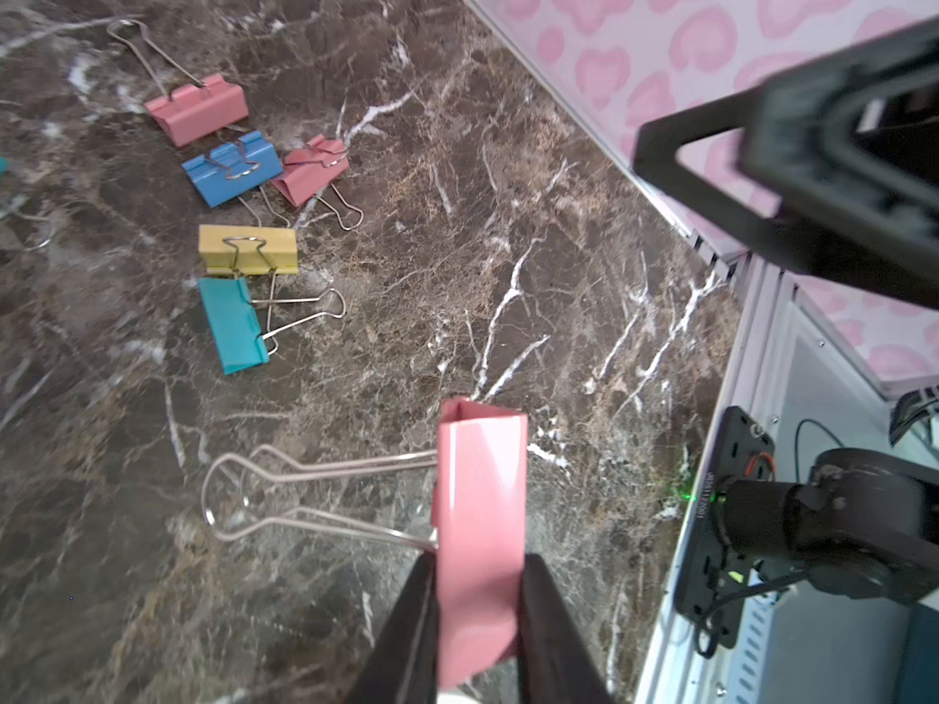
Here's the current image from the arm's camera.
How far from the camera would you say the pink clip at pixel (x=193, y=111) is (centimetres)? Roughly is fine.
24
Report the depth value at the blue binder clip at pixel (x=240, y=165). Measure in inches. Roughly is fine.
10
